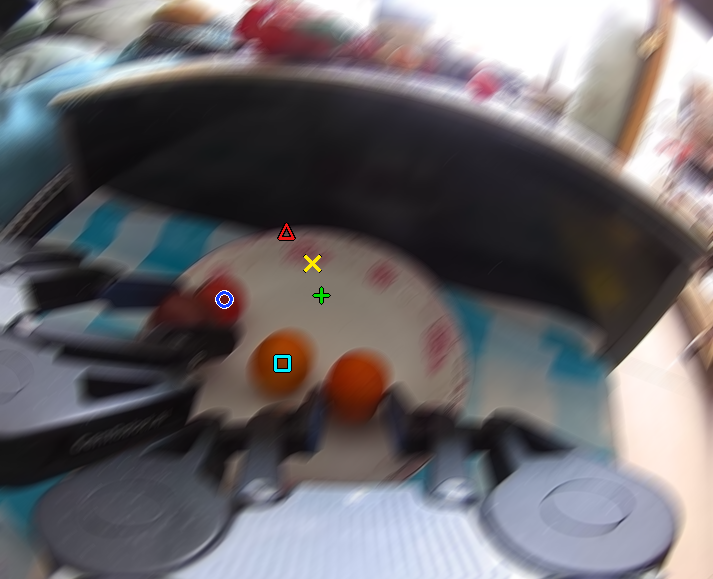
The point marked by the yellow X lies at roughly 23.2 centimetres from the camera.
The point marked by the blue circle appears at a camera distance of 17.9 centimetres.
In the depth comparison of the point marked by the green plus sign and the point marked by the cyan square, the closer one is the point marked by the cyan square.
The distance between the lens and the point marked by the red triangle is 22.7 centimetres.
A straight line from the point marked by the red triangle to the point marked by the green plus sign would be 5.3 centimetres long.
